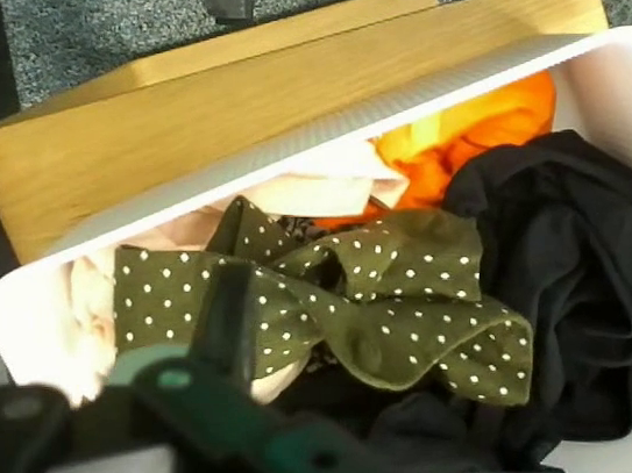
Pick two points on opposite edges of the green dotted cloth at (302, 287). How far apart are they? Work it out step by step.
Actual size ≈ 22.7 cm
Endpoints: (116, 266), (515, 313)
Size in pixels = √((515 - 116)² + (313 - 266)²) = 402 px
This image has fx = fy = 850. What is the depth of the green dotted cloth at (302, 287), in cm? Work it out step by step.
Distance = focal length · actual size / size in pixels = 850 · 22.7 / 402 = 48.0 cm
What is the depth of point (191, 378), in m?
0.115
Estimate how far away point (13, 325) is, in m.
0.444
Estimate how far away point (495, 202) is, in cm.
52.8
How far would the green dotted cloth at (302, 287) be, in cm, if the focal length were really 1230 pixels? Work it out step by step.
Distance = focal length · actual size / size in pixels = 1230 · 22.7 / 402 = 69.5 cm
